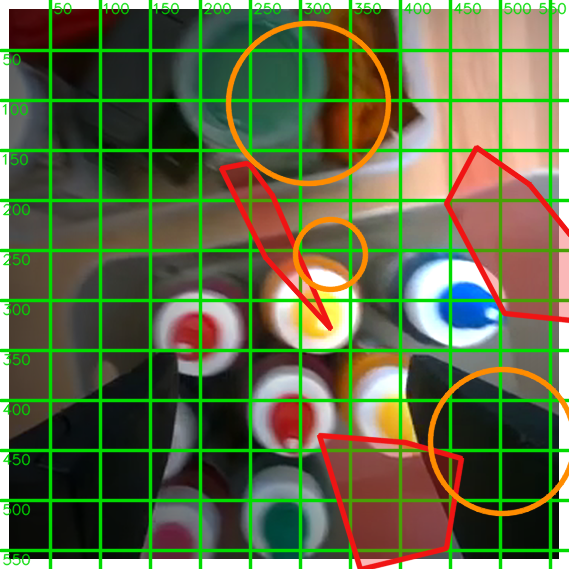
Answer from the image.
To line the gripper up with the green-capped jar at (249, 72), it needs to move 9 mm left.
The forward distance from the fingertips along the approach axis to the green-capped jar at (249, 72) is 63 mm.
